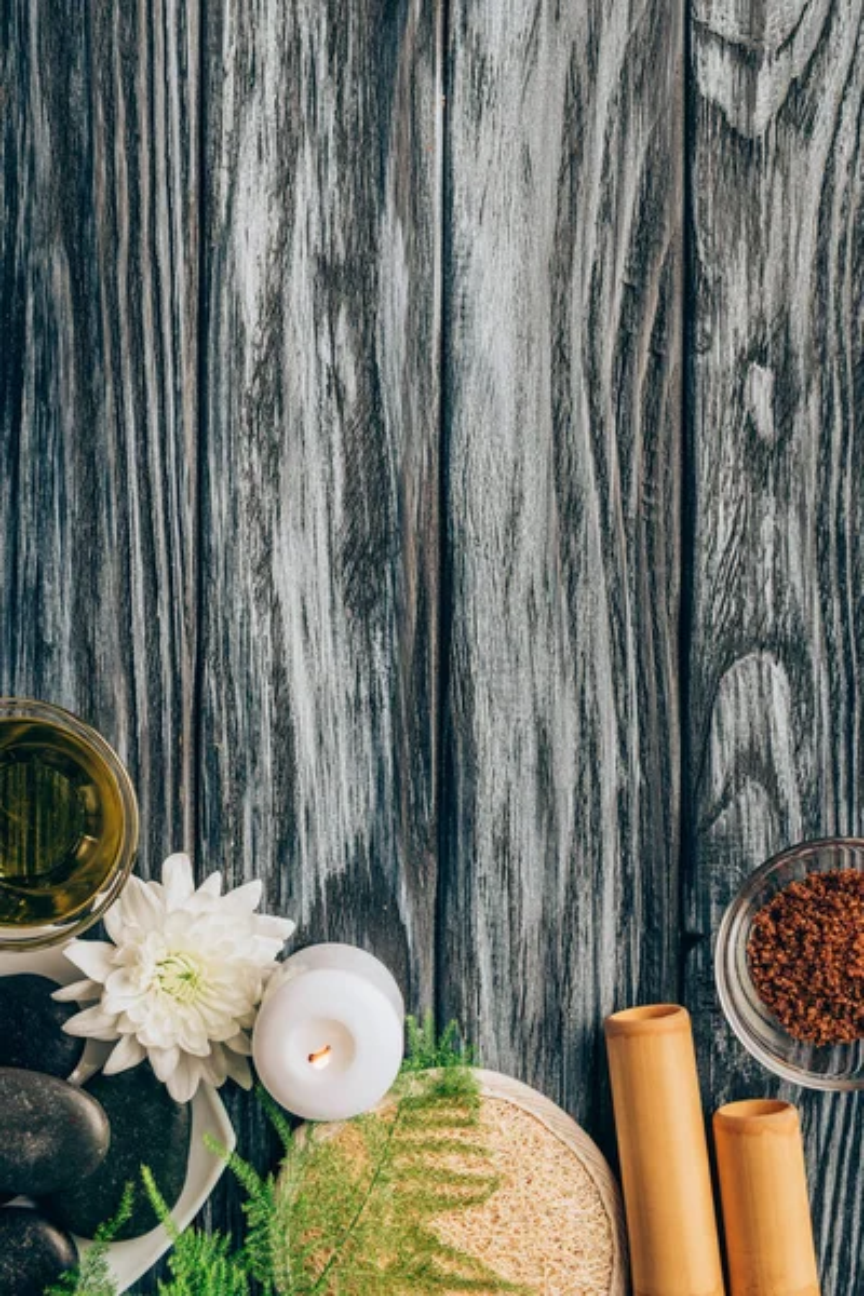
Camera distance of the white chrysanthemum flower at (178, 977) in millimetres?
~714 millimetres.

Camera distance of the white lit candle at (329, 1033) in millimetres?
~708 millimetres.

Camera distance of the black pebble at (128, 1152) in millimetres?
~723 millimetres.

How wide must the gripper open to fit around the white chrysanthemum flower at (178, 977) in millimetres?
~70 millimetres.

